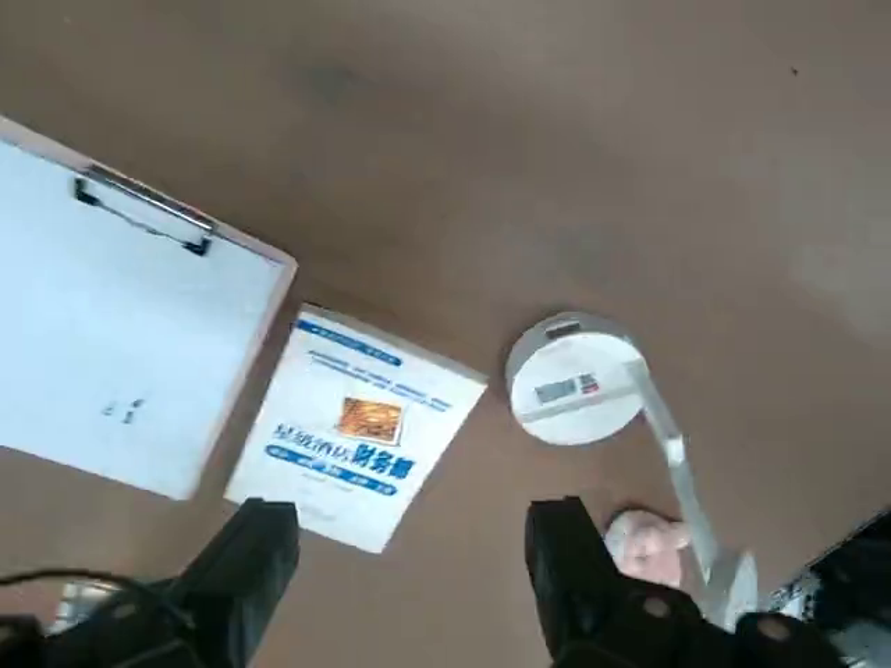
* **the book z-depth:** 49 cm
